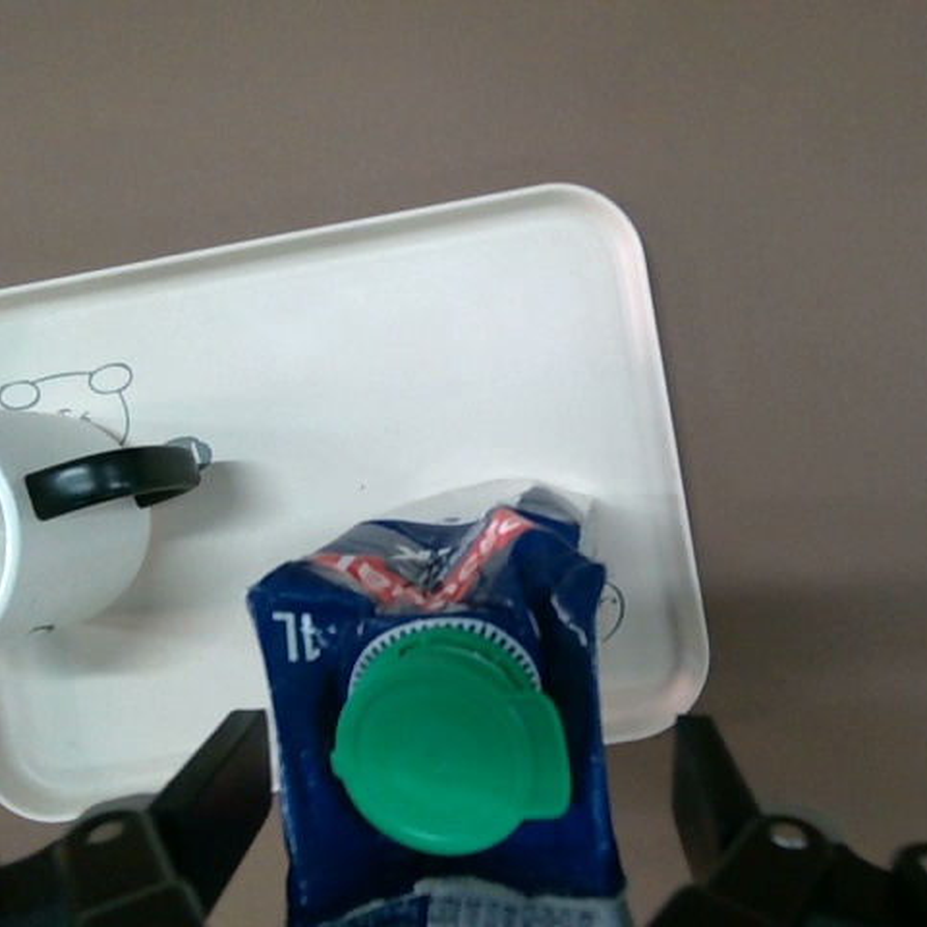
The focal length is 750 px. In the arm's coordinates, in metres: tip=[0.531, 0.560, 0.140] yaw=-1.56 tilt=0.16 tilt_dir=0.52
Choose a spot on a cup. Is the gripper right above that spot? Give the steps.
Cup: pixel (28, 520)
Spot straight below the gripper: (479, 738)
Error right in the image ≈ -0.152 m
Error up in the image ≈ 0.046 m
Image right, in the arm's axes = (cos(yaw), sin(yaw)) = (cos(-1.56), sin(-1.56)) = (0.011, -1.000)
Image up, in the arm's axes = (-sin(yaw), cos(yaw)) = (1.000, 0.011)
Move = error right × image right + error up × image up = -0.152 × (0.011, -1.000) + 0.046 × (1.000, 0.011) = (0.044, 0.153) m
Goal = tip + move = (0.531, 0.560) + (0.044, 0.153) = (0.575, 0.713) m
Distance to move = √(0.044² + 0.153²) = 0.159 m
Lined up (within 0.02 m)? 0.159 ≥ 0.02, so no
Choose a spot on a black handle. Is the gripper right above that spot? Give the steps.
Black handle: pixel (161, 472)
Spot straight below the gripper: (479, 738)
Error right in the image ≈ -0.125 m
Error up in the image ≈ 0.061 m
Image right, in the arm's axes = (cos(yaw), sin(yaw)) = (cos(-1.56), sin(-1.56)) = (0.011, -1.000)
Image up, in the arm's axes = (-sin(yaw), cos(yaw)) = (1.000, 0.011)
Move = error right × image right + error up × image up = -0.125 × (0.011, -1.000) + 0.061 × (1.000, 0.011) = (0.060, 0.126) m
Goal = tip + move = (0.531, 0.560) + (0.060, 0.126) = (0.591, 0.686) m
Distance to move = √(0.060² + 0.126²) = 0.140 m
Lined up (within 0.02 m)? 0.140 ≥ 0.02, so no
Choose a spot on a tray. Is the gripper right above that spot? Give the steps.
Tray: pixel (358, 367)
Spot straight below the gripper: (479, 738)
Error right in the image ≈ -0.068 m
Error up in the image ≈ 0.104 m
Image right, in the arm's axes = (cos(yaw), sin(yaw)) = (cos(-1.56), sin(-1.56)) = (0.011, -1.000)
Image up, in the arm's axes = (-sin(yaw), cos(yaw)) = (1.000, 0.011)
Move = error right × image right + error up × image up = -0.068 × (0.011, -1.000) + 0.104 × (1.000, 0.011) = (0.103, 0.069) m
Goal = tip + move = (0.531, 0.560) + (0.103, 0.069) = (0.634, 0.629) m
Distance to move = √(0.103² + 0.069²) = 0.124 m
Lined up (within 0.02 m)? 0.124 ≥ 0.02, so no
